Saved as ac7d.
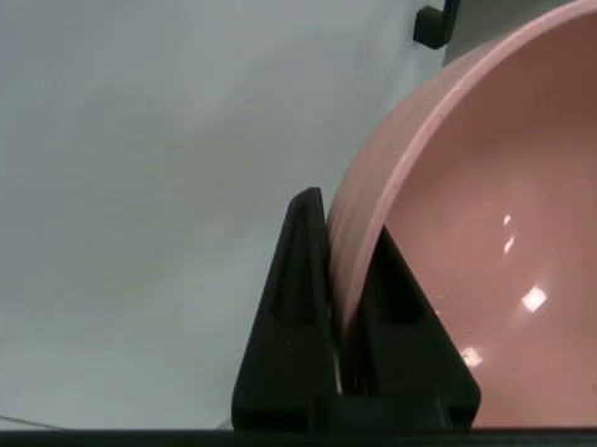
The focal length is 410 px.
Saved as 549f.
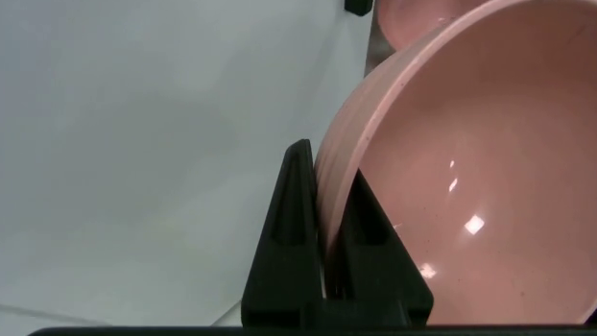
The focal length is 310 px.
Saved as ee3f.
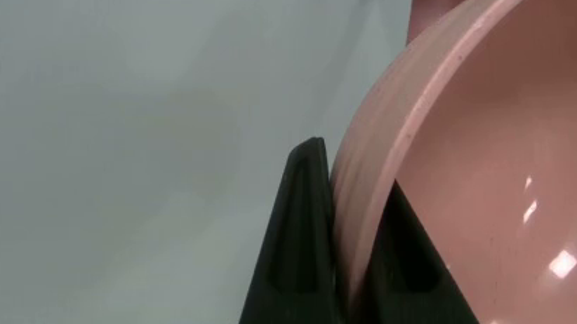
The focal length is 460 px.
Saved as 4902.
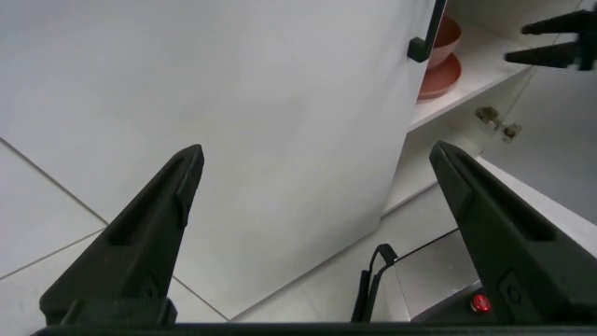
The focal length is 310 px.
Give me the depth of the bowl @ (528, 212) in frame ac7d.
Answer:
6.2 in
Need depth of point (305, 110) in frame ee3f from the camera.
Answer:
11.3 in
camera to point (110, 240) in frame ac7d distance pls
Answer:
8.2 in
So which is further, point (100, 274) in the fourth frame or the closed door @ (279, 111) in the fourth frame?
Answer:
the closed door @ (279, 111) in the fourth frame
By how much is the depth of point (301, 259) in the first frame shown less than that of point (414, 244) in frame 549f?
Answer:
2.5 in
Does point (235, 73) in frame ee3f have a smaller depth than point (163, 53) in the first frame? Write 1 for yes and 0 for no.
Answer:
0
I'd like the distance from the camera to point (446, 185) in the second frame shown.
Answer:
6.2 in
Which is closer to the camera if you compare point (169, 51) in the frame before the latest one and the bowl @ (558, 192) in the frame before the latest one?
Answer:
the bowl @ (558, 192) in the frame before the latest one
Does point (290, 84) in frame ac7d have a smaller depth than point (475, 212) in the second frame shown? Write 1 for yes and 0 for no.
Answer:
0
